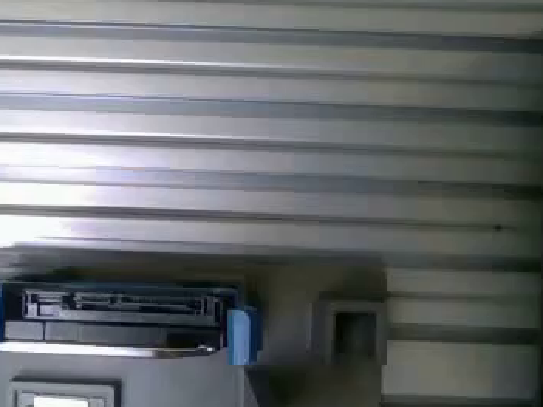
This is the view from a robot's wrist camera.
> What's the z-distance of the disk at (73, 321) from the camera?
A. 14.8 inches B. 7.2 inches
B
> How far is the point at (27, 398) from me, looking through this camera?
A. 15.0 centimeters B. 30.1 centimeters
B
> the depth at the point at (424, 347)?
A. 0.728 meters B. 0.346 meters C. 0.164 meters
B
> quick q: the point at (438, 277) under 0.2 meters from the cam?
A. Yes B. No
B
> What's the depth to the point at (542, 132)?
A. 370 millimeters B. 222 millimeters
A
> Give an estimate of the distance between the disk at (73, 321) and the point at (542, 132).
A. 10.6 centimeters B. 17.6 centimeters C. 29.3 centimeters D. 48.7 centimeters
C
